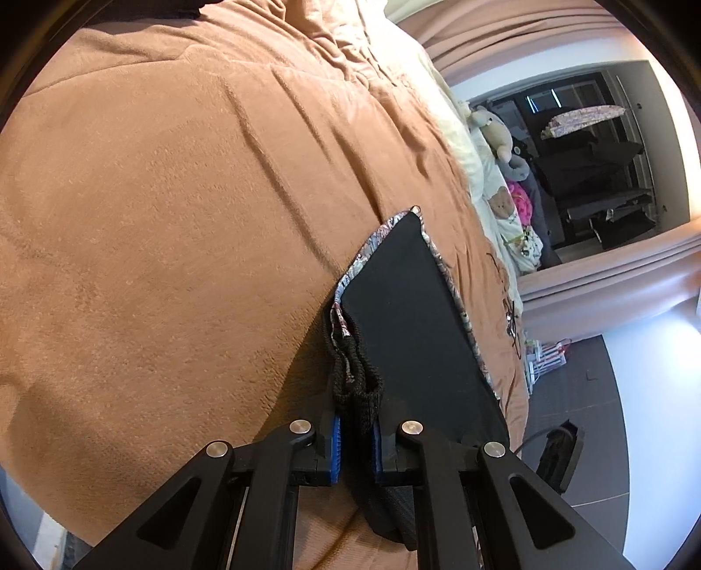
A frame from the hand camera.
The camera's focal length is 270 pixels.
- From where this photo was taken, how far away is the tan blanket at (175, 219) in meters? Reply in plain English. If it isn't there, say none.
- The range from the camera to the tan blanket at (175, 219) is 0.108m.
